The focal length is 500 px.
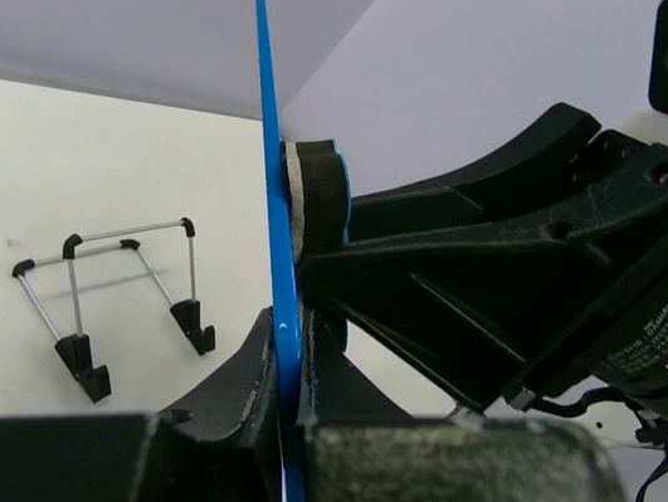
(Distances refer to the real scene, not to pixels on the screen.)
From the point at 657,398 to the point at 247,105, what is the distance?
961 millimetres

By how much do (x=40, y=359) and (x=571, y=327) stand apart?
47.5 cm

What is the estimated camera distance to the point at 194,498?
0.146 ft

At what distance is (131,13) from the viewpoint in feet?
2.318

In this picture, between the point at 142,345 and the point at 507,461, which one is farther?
the point at 142,345

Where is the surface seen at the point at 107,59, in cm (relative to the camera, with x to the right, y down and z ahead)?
(-34.7, -29.3, 74.8)

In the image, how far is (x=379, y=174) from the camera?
1023 millimetres

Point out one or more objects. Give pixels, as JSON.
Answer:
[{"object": "thin black wire stand", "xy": [76, 355]}]

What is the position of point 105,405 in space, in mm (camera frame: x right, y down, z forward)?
(-228, 154, 479)

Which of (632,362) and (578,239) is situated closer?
(578,239)

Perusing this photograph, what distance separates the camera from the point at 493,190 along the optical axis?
193 mm

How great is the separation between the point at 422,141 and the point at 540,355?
843 mm

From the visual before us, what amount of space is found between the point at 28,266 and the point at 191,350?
201 millimetres

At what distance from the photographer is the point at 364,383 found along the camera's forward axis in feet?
0.293

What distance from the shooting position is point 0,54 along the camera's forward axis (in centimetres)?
64.5

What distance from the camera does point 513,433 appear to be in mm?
33

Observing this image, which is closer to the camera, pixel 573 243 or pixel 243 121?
pixel 573 243

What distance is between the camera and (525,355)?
16.8 cm
